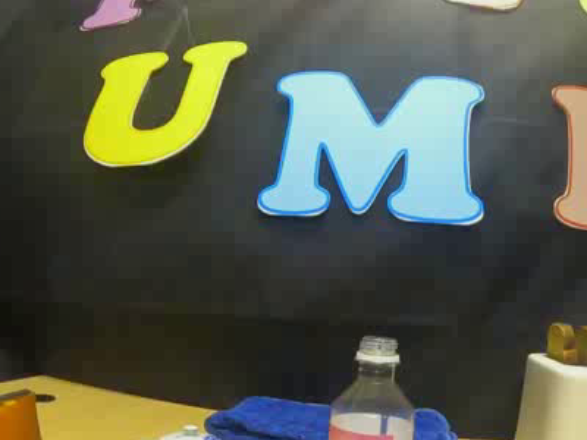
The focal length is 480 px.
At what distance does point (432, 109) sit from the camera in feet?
2.449

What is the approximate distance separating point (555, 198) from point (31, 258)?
964 millimetres

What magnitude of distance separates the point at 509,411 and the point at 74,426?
26.12 inches

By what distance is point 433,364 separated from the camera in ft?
2.118

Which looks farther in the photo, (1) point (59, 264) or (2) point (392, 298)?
(1) point (59, 264)

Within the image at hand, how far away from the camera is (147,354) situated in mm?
745

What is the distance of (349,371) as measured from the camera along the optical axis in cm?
66.8

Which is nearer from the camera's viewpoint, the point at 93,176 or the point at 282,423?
the point at 282,423

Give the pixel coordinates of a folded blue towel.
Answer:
(316,427)

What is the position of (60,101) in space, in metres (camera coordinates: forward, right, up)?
(0.910, -0.519, 0.325)

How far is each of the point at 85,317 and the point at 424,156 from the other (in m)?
0.666

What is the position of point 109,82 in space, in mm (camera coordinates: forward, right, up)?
(881, -389, 342)

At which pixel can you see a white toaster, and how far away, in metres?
(583, 418), 0.370 metres

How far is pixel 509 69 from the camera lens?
752 millimetres

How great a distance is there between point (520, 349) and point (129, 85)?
90.3 centimetres

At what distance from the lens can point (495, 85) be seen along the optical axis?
2.451 feet

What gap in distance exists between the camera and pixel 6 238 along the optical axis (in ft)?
2.719

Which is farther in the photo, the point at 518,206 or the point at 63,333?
the point at 63,333

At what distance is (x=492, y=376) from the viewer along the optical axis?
62.5 cm
